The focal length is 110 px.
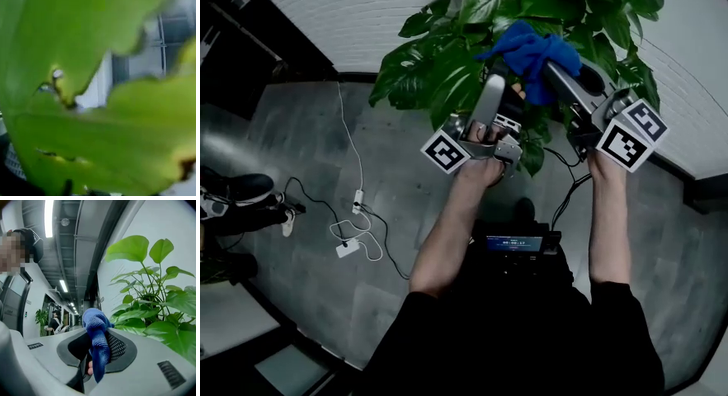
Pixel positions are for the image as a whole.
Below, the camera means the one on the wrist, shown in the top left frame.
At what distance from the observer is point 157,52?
5.656 ft

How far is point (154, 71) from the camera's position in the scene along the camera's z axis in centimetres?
187.2

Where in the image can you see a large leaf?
(77, 17)

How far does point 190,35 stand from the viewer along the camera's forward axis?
1.579m

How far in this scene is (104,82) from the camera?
6.354 ft
